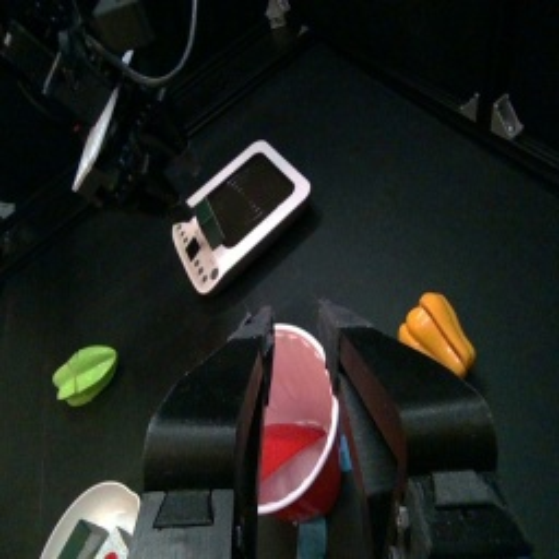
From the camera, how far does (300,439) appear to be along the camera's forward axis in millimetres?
336

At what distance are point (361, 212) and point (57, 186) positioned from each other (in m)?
0.711

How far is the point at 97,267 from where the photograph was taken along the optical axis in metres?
0.615

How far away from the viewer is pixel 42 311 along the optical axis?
23.82 inches

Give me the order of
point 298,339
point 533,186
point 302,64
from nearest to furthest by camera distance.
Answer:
point 298,339, point 533,186, point 302,64

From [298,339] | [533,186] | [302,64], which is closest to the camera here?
[298,339]

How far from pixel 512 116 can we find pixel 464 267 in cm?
18.6

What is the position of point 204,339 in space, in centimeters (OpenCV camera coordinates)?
(-10.2, 6.2, 45.6)

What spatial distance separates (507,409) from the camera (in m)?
0.308

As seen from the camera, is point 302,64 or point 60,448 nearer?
point 60,448

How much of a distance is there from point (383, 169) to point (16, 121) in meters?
0.757

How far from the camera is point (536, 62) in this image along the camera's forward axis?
0.403m

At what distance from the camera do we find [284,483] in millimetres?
318

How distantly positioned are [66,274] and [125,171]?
14.65 inches

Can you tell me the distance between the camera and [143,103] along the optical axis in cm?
36.8

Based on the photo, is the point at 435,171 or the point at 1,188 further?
the point at 1,188

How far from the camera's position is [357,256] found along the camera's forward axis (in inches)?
17.64

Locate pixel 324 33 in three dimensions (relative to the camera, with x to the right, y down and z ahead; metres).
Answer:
(0.091, -0.390, 0.726)

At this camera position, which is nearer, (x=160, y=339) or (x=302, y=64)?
(x=160, y=339)

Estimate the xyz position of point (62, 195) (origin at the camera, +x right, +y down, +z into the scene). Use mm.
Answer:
(-502, -141, 778)

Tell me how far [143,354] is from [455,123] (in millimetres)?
518

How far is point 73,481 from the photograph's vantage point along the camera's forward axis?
1.348ft

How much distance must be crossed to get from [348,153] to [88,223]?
0.532 meters
